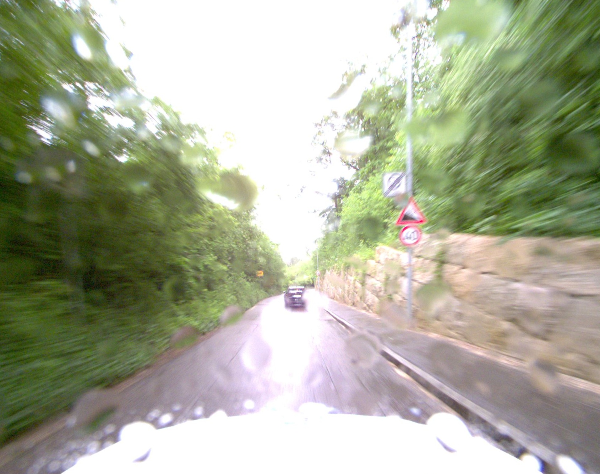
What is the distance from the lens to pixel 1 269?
4752 millimetres

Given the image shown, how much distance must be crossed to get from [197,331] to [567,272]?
9117 mm

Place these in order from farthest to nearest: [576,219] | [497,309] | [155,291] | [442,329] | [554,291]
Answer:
1. [155,291]
2. [442,329]
3. [497,309]
4. [576,219]
5. [554,291]

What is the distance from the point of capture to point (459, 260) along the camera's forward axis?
790cm

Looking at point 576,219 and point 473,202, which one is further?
point 473,202

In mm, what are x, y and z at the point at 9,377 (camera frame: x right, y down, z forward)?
(-3058, 1448, 3368)

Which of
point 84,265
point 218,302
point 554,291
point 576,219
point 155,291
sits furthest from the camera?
point 218,302

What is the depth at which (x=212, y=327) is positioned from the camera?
11423 millimetres

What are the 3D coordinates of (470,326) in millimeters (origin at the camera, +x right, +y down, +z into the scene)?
(3447, 1804, 6881)

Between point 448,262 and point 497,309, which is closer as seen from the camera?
point 497,309

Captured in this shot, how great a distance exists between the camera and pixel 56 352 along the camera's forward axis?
421 centimetres

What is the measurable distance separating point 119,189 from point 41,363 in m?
4.32

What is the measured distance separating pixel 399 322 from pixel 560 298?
6.26m

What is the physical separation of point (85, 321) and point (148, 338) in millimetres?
1934

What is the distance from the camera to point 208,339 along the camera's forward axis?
9.41 metres

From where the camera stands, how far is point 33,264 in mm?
6010

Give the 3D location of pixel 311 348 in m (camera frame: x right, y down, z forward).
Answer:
(0.27, 2.74, 8.23)

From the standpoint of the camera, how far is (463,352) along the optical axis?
5961 mm

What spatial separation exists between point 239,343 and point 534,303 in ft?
21.6

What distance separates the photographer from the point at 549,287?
499cm

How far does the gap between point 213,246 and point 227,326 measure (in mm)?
4186

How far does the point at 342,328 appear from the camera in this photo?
11900 millimetres
